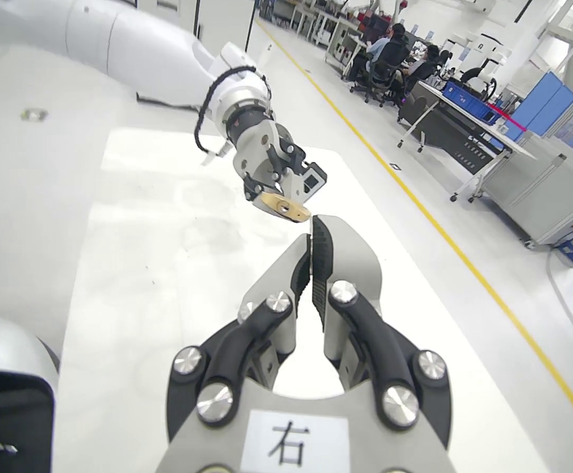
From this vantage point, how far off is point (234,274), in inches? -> 16.0 inches
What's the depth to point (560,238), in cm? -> 224.6 centimeters
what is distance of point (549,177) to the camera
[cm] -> 209.8 centimeters
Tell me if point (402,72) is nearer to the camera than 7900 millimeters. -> yes
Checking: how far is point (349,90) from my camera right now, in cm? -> 422.0 centimeters
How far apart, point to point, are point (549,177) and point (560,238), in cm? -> 66.5 centimeters
